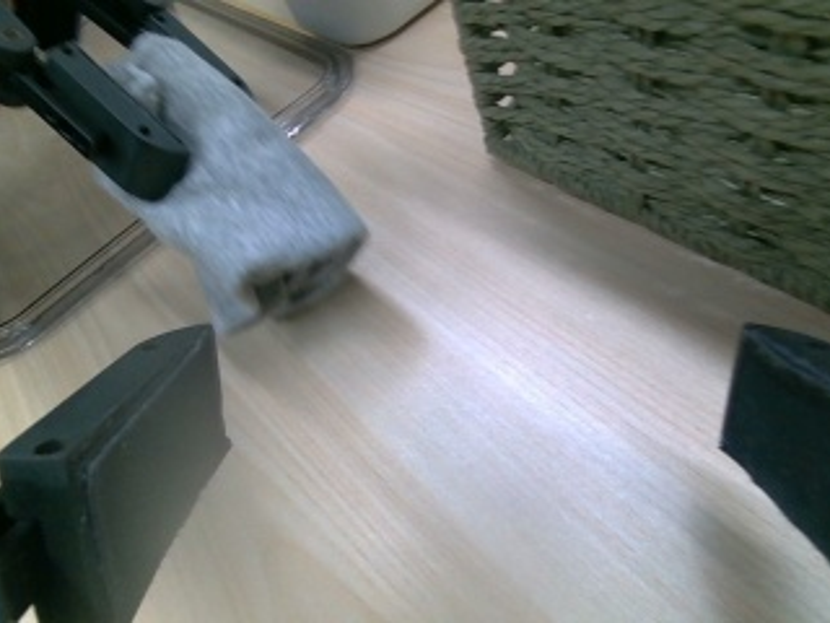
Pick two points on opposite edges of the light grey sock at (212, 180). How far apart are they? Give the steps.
Real size ≈ 4.2 cm
Endpoints: (154, 230), (276, 128)
Size in pixels = √((276 - 154)² + (230 - 128)²) = 159 px
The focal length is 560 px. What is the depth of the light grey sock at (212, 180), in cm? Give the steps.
Distance = focal length × real size / size in pixels = 560 × 4.2 / 159 = 14.8 cm
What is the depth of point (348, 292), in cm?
17.9
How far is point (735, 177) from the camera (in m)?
0.125
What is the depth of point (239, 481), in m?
0.152
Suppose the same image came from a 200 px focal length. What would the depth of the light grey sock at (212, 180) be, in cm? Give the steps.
Distance = focal length × real size / size in pixels = 200 × 4.2 / 159 = 5.3 cm
